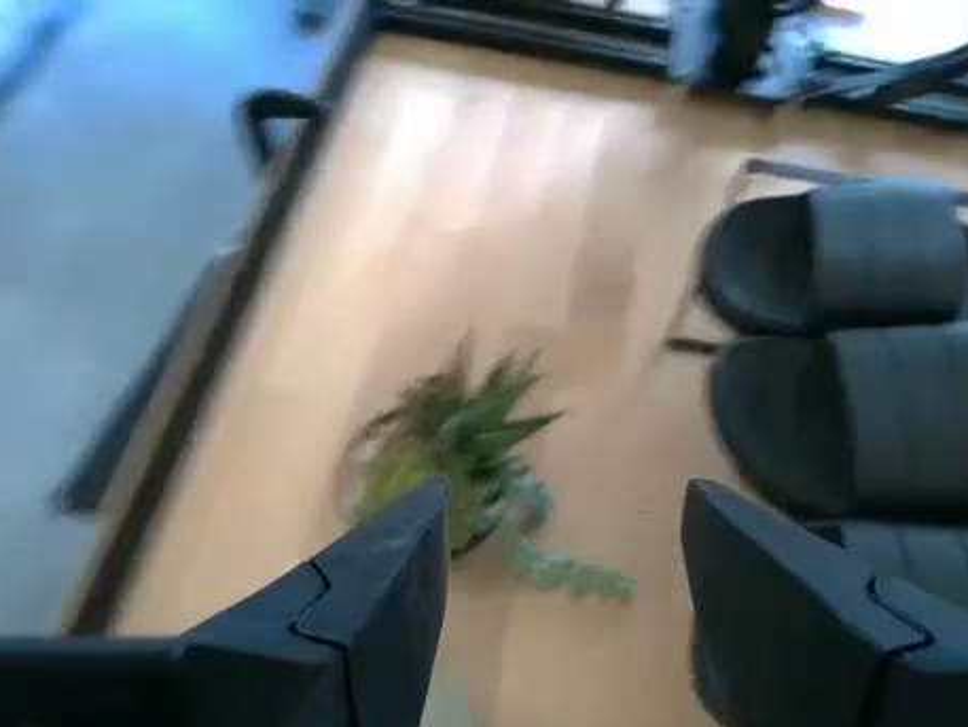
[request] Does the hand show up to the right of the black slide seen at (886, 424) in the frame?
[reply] no
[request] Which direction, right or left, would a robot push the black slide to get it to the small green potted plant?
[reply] left
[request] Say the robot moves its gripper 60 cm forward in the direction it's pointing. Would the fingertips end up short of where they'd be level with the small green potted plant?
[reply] no
